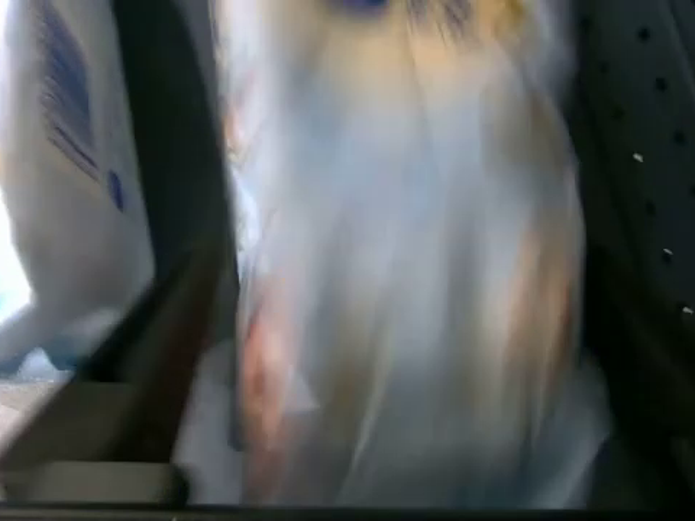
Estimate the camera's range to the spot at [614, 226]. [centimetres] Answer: Around 22.8 centimetres.
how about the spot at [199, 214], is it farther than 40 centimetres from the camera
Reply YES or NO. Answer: NO
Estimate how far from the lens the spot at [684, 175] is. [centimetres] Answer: It's roughly 20.2 centimetres from the lens.
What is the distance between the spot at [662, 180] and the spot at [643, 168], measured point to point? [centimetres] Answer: That's roughly 1.0 centimetres.
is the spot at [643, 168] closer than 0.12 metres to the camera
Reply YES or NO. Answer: NO
